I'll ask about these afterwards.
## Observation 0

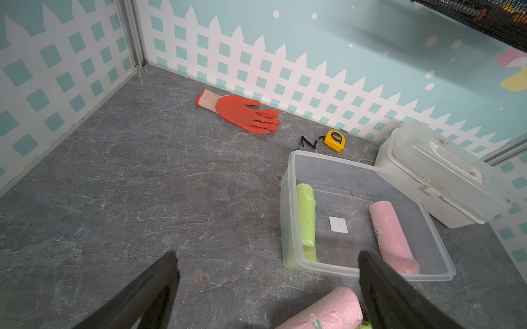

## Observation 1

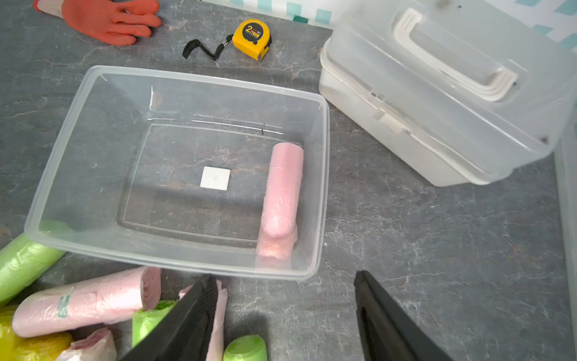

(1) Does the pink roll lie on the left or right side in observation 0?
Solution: right
